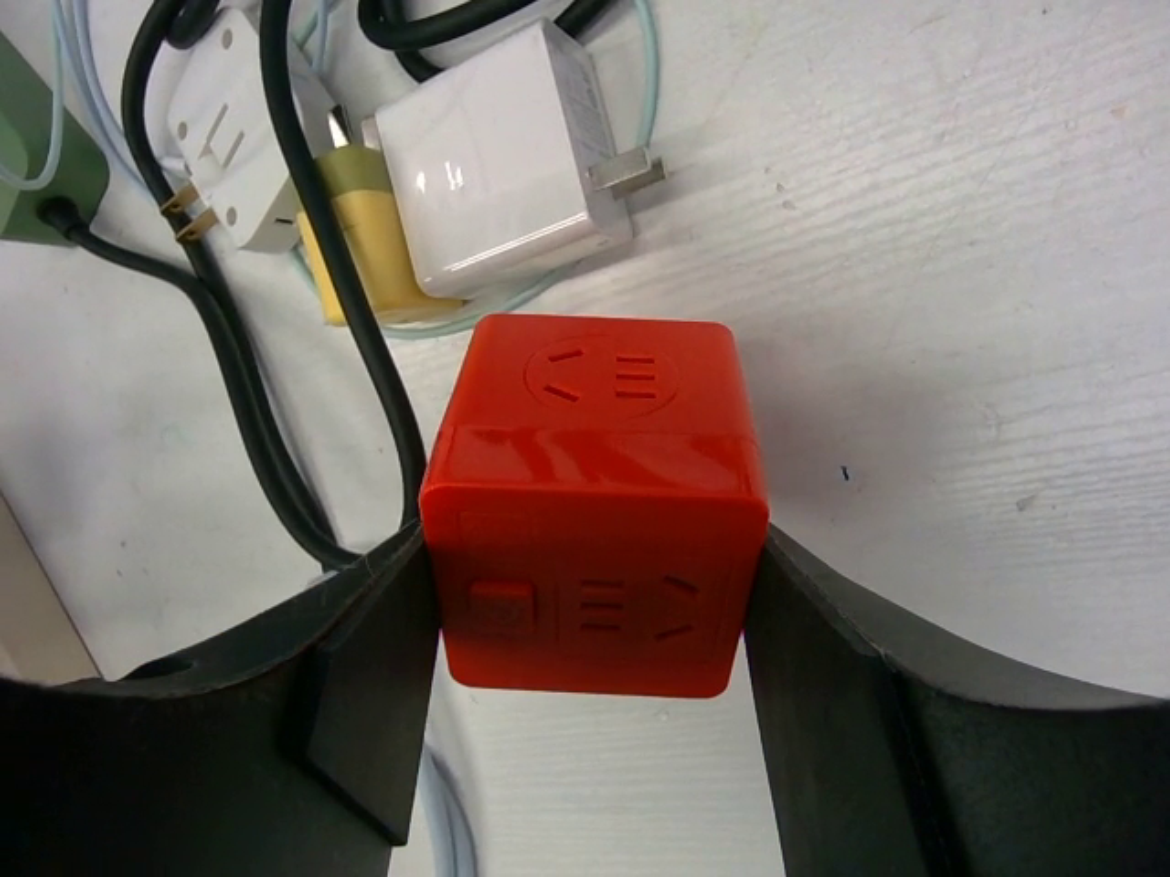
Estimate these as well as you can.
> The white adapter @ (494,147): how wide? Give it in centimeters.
about 6 cm
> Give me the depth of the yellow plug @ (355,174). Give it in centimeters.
about 19 cm
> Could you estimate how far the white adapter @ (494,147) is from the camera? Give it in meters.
about 0.18 m
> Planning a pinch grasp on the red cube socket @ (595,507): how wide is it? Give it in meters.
about 0.06 m
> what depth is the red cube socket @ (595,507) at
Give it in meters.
about 0.12 m
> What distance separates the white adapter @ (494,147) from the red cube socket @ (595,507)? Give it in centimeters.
about 11 cm
